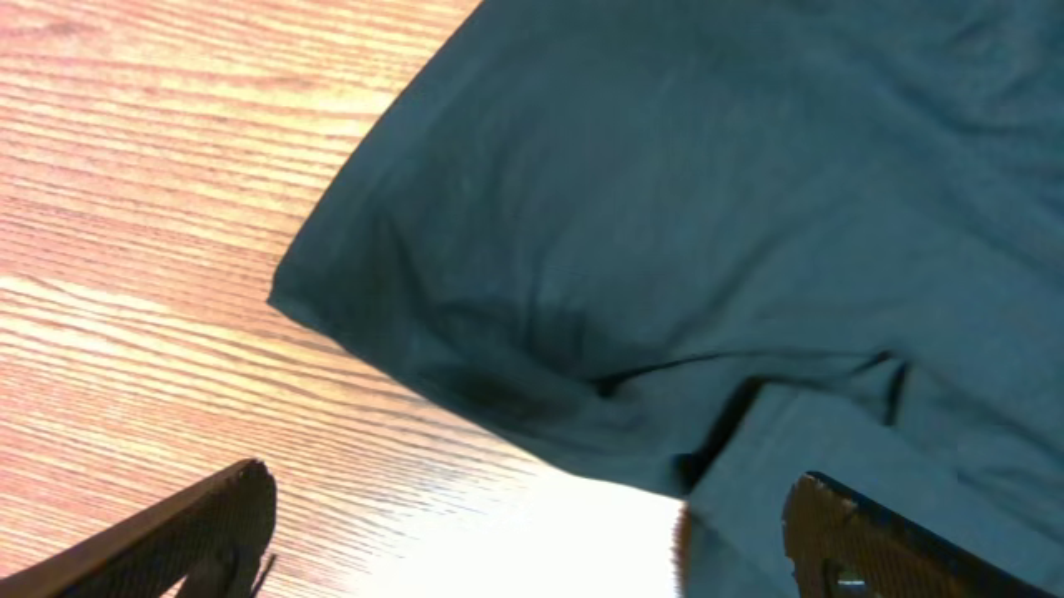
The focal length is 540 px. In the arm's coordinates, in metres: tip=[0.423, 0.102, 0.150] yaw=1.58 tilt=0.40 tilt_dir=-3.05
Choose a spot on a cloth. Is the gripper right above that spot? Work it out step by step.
Cloth: pixel (682, 235)
Spot straight below the gripper: (542, 353)
Gap right in the image ≈ 0.064 m
Gap up in the image ≈ 0.055 m
Image right, in the arm's axes = (cos(yaw), sin(yaw)) = (cos(1.58), sin(1.58)) = (-0.009, 1.000)
Image up, in the arm's axes = (-sin(yaw), cos(yaw)) = (-1.000, -0.009)
Move = gap right · image right + gap up · image up = 0.064 · (-0.009, 1.000) + 0.055 · (-1.000, -0.009) = (-0.056, 0.064) m
Target = tip + move = (0.423, 0.102) + (-0.056, 0.064) = (0.367, 0.166) m
Distance to move = √((-0.056)² + 0.064²) = 0.085 m
Lined up (within 0.02 m)? 0.085 ≥ 0.02, so no
